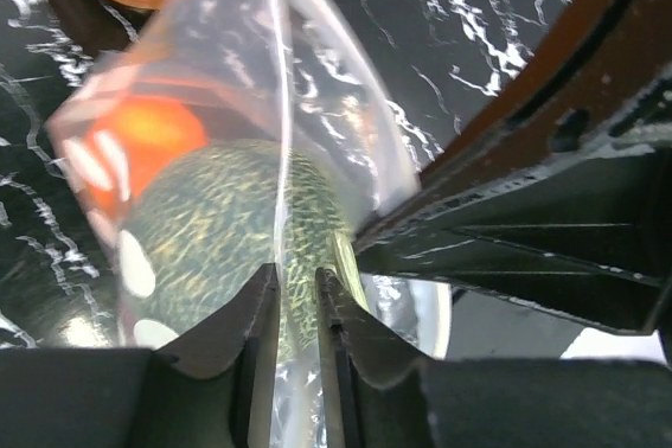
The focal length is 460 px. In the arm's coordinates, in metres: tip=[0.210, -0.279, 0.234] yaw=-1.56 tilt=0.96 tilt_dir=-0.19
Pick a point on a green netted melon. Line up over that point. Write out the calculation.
Green netted melon: at (198, 231)
Where the gripper would land: (219, 261)
Offset right in the image ≈ -0.029 m
Offset up in the image ≈ 0.016 m
Image right, in the arm's axes = (cos(yaw), sin(yaw)) = (cos(-1.56), sin(-1.56)) = (0.011, -1.000)
Image up, in the arm's axes = (-sin(yaw), cos(yaw)) = (1.000, 0.011)
Move = offset right × image right + offset up × image up = -0.029 × (0.011, -1.000) + 0.016 × (1.000, 0.011) = (0.016, 0.029) m
Target = tip + move = (0.210, -0.279) + (0.016, 0.029) = (0.226, -0.250) m
Distance to move = √(0.016² + 0.029²) = 0.033 m
Already lined up (within 0.02 m)? 0.033 ≥ 0.02, so no
